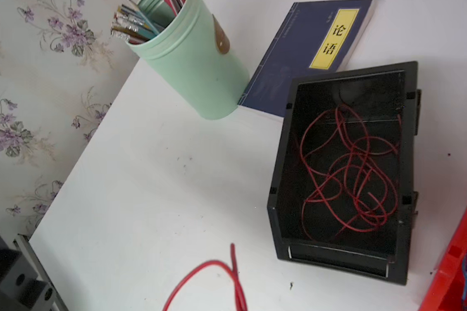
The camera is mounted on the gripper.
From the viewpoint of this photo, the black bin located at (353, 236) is 11.6 inches away.
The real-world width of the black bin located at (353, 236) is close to 4.6 inches.
